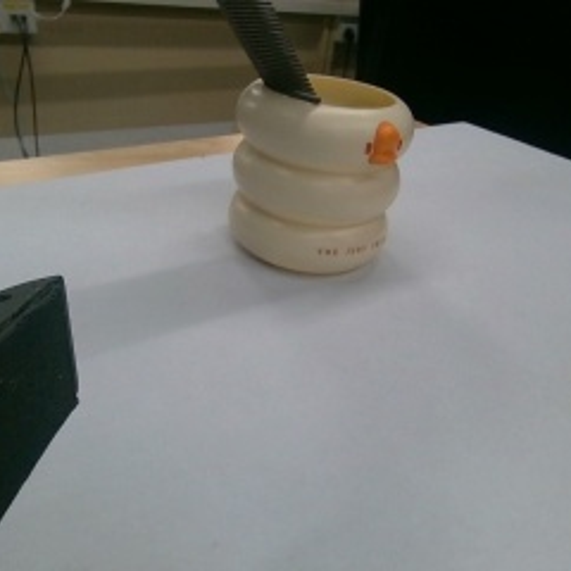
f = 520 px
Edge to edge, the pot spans 9.5 cm.
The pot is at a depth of 28.1 cm.
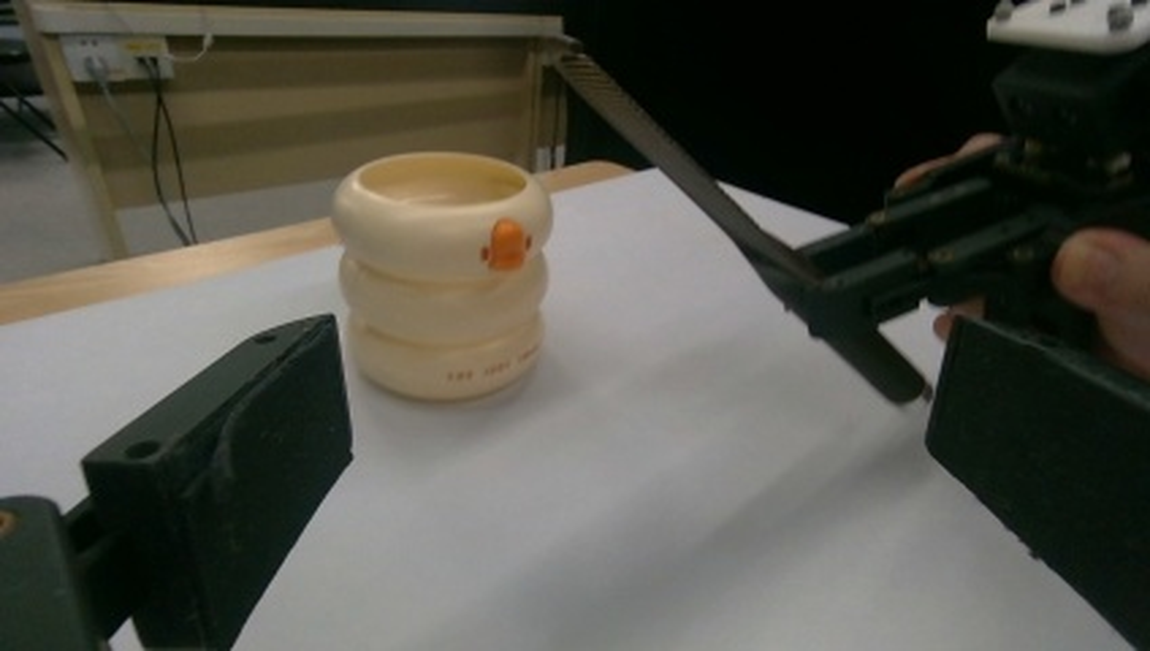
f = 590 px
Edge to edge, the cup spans 9.6 cm.
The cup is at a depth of 25.0 cm.
